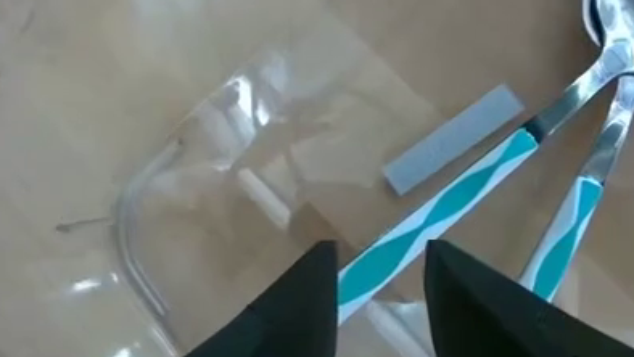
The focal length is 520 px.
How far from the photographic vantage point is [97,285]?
0.17m

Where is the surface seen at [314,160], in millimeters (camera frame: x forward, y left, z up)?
(153, 1, 5)

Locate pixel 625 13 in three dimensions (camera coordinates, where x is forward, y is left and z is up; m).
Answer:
(0.121, -0.074, 0.040)

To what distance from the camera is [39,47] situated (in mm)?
175

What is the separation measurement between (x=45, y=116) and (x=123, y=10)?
4.4 centimetres

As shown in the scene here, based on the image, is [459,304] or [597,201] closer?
[459,304]

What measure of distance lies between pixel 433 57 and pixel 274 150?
0.173 ft

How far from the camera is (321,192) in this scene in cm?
15.3

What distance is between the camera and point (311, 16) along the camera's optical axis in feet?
0.49

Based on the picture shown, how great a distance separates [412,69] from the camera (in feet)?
0.47

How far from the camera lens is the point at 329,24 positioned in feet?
0.49

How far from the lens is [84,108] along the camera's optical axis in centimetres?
17.2

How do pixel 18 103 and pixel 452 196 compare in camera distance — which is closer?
pixel 452 196

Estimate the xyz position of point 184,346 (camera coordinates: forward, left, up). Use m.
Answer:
(0.167, 0.042, -0.053)

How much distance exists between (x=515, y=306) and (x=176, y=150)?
118 mm

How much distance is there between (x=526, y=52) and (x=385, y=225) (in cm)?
6.0

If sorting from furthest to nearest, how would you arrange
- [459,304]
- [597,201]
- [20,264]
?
[20,264], [597,201], [459,304]

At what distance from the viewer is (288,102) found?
15.4 cm

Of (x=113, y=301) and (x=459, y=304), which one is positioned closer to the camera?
(x=459, y=304)

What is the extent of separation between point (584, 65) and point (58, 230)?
0.17 meters

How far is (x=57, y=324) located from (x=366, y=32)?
0.14 m

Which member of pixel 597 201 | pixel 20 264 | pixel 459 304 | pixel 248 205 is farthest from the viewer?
pixel 20 264

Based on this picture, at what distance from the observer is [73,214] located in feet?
0.57
